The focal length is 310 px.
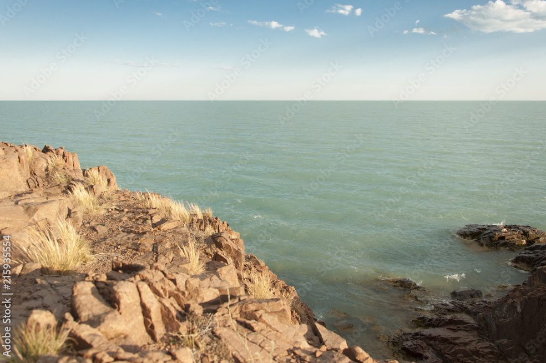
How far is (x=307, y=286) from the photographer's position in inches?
543

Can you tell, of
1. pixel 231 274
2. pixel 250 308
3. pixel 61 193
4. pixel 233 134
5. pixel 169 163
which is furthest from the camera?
pixel 233 134

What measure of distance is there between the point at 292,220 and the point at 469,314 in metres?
11.6

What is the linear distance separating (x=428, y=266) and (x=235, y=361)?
543 inches

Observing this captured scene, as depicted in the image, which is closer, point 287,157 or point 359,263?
point 359,263

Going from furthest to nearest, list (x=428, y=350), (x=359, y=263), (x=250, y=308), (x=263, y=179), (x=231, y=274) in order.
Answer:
(x=263, y=179), (x=359, y=263), (x=428, y=350), (x=231, y=274), (x=250, y=308)

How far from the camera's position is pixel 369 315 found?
11.6 meters

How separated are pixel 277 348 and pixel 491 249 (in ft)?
54.1

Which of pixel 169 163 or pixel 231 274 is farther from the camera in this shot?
pixel 169 163

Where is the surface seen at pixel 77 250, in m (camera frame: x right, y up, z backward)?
(-4.17, -1.48, -6.66)

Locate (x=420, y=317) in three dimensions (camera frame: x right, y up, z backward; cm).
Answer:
(521, -480, -1100)

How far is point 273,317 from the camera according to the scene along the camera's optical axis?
5.53 m

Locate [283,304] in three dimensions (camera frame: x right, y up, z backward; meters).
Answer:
(0.20, -2.30, -5.82)

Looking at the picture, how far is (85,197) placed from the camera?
10.4 metres

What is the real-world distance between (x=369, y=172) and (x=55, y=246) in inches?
1137

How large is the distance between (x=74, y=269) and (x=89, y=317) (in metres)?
2.51

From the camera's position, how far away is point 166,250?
25.3 ft

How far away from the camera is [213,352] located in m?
4.47

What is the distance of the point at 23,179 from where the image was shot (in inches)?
412

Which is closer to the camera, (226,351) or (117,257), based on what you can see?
(226,351)

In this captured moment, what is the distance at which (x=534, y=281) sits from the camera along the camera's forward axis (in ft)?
30.5

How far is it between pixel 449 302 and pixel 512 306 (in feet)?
11.2

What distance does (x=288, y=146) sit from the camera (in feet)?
148
